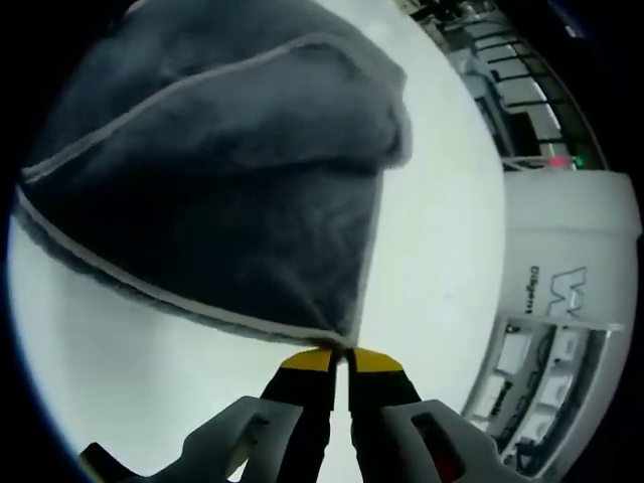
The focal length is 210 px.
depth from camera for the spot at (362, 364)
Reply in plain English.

In this image, the depth of the spot at (362, 364) is roughly 0.087 metres.

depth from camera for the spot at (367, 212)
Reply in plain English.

In this image, the depth of the spot at (367, 212) is roughly 0.171 metres.

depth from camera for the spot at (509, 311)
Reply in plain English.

In this image, the depth of the spot at (509, 311) is roughly 1.697 metres.

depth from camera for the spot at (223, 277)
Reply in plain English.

In this image, the depth of the spot at (223, 277) is roughly 0.109 metres.

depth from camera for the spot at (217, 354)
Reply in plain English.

In this image, the depth of the spot at (217, 354) is roughly 0.108 metres.

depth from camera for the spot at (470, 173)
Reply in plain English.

In this image, the depth of the spot at (470, 173) is roughly 0.367 metres.

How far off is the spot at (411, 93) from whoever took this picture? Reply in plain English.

From where the picture was taken, the spot at (411, 93) is about 0.232 metres away.

